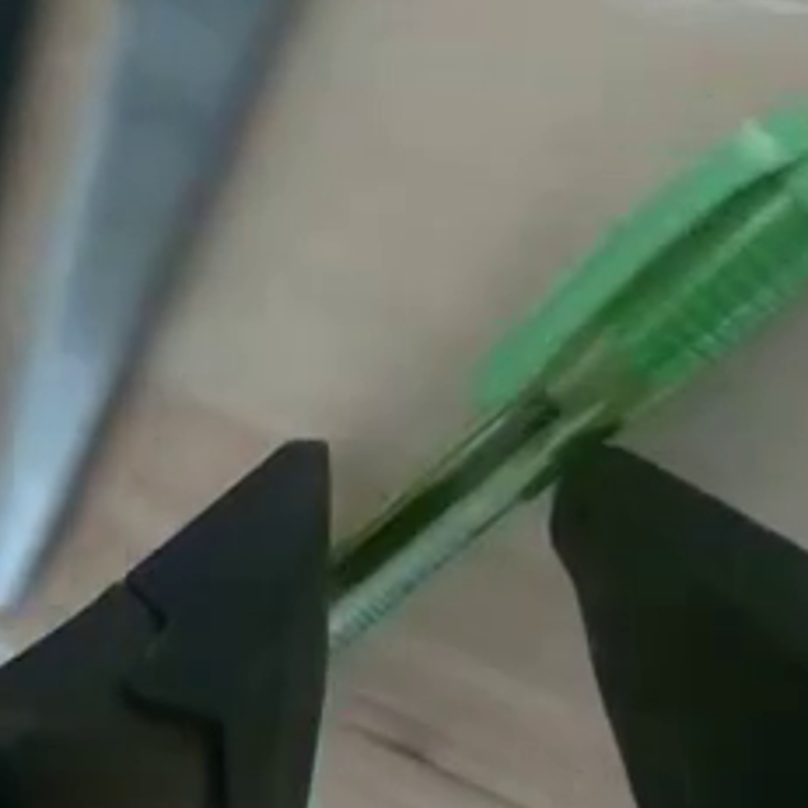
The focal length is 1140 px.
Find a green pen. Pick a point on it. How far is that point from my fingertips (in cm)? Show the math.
Where the fingertips would meet: pixel (461, 484), depth ≈ 10.9 cm
Green pen: pixel (795, 194), depth ≈ 9.3 cm
Forward = object depth - fingertip depth = 9.3 - 10.9 = -1.6 cm
Right of the fingertips ≈ 2.6 cm
Down from the fingertips ≈ -2.7 cm
Distance = √(forward² + right² + down²) = √((-1.6)² + 2.6² + (-2.7)²) = 4.1 cm
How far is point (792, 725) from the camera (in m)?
0.066
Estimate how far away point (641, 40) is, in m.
0.096
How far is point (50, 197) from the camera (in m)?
0.112
